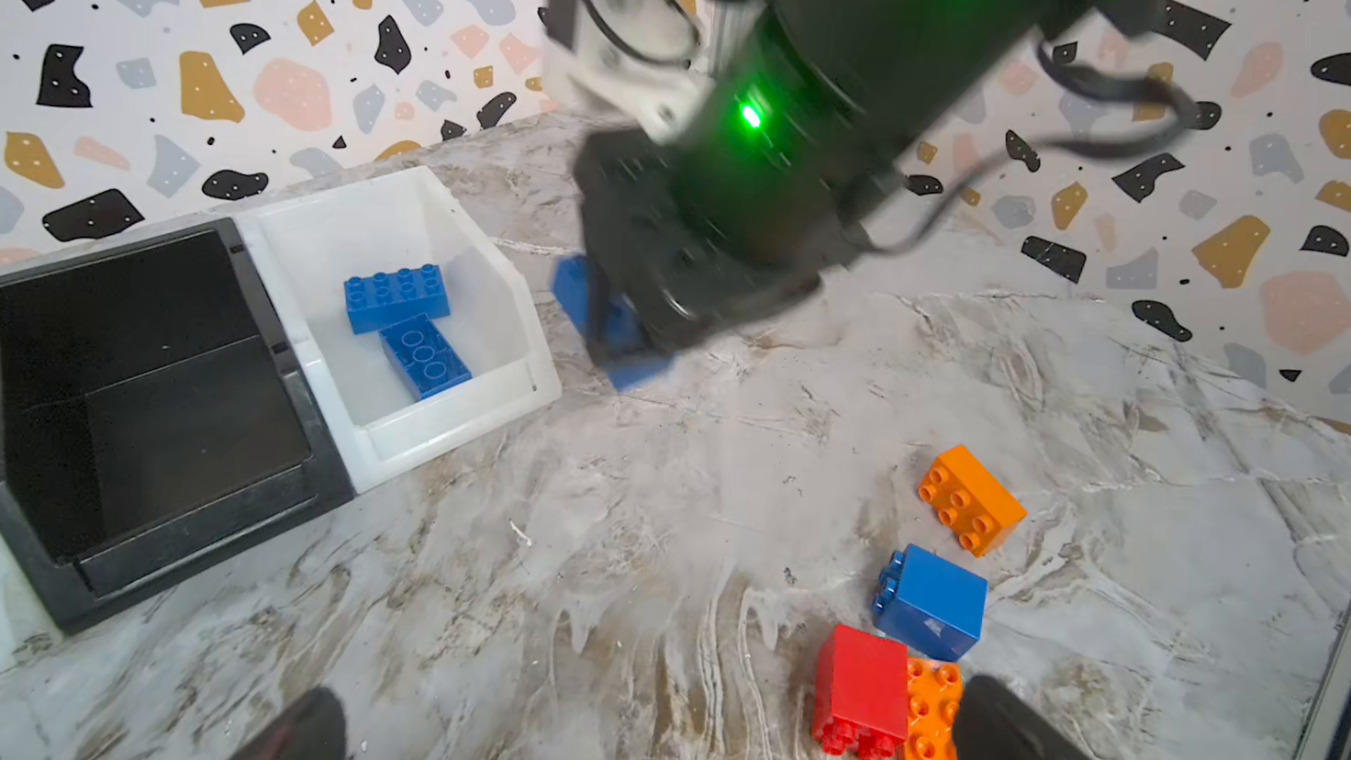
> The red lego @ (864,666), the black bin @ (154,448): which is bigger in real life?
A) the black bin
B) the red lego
A) the black bin
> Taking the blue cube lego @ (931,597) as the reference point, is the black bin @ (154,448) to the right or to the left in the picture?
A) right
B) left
B) left
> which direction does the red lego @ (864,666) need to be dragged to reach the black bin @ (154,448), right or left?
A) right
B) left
B) left
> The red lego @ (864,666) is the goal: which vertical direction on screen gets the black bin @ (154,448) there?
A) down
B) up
A) down
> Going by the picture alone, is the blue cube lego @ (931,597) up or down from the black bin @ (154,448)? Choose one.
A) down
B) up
A) down
